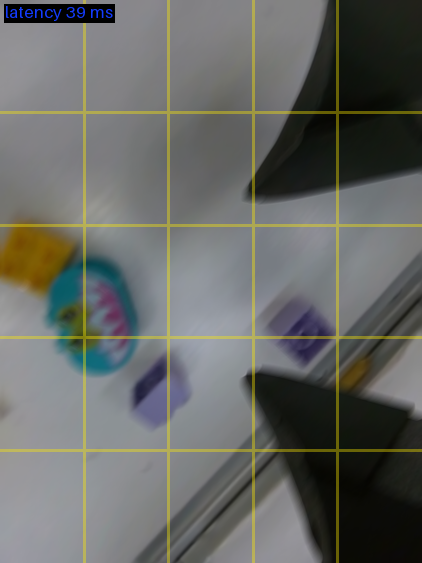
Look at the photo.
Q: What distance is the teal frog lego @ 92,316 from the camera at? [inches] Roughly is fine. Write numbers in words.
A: Seven inches.
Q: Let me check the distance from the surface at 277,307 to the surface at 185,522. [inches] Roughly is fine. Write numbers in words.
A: Seven inches.
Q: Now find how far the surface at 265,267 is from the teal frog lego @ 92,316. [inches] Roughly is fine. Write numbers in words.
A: Five inches.
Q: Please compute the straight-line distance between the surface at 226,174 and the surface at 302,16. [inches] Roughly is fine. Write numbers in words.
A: Four inches.
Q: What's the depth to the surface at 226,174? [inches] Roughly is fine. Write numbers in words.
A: Nine inches.
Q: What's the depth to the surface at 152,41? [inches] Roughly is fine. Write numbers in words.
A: Eight inches.
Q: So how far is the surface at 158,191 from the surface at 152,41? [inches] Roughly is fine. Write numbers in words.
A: Three inches.
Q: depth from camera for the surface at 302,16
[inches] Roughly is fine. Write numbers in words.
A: Eight inches.
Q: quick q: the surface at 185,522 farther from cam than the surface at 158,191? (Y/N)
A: Y.
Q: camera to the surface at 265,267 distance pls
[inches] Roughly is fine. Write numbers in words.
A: Nine inches.
